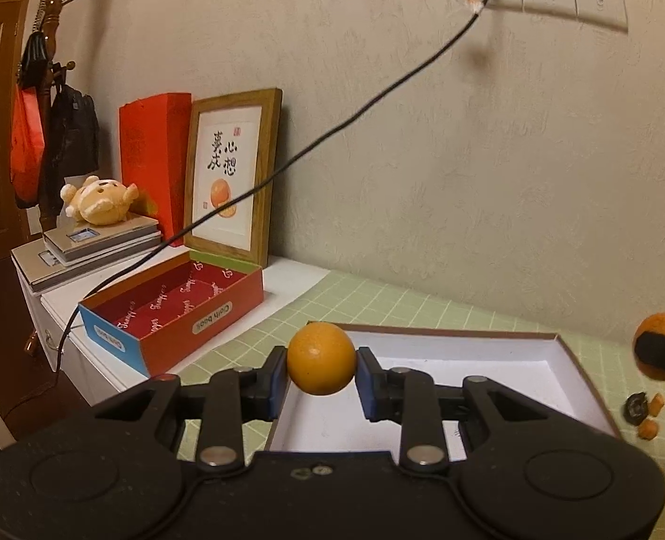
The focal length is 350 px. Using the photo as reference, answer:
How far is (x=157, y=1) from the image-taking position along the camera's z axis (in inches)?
26.51

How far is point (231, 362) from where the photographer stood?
0.395 metres

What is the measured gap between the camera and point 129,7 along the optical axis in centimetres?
73.9

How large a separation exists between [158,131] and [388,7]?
54.2 centimetres

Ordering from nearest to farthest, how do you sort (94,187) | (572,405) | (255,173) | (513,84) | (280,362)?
(280,362) → (572,405) → (513,84) → (255,173) → (94,187)

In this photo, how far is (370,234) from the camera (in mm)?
611

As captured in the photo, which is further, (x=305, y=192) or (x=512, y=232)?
(x=305, y=192)

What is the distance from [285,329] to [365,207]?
260 mm

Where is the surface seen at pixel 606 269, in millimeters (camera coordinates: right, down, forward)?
(421, -1, 418)

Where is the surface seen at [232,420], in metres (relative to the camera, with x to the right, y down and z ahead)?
(-0.023, 0.035, 0.073)

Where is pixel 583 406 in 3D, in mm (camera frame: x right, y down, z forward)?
(272, 146, 286)

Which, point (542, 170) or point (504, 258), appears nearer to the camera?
point (542, 170)

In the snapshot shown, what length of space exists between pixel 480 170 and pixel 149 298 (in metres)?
0.555

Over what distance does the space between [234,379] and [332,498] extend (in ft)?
0.177

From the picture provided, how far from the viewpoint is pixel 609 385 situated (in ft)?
1.087

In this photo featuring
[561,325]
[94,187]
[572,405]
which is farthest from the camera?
[94,187]

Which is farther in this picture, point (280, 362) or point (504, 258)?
point (504, 258)

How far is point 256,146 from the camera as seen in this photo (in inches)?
23.75

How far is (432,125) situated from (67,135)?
1.049m

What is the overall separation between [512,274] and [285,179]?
0.445m

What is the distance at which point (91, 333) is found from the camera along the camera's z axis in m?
0.393

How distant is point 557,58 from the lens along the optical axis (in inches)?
14.02

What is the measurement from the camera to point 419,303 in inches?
20.92
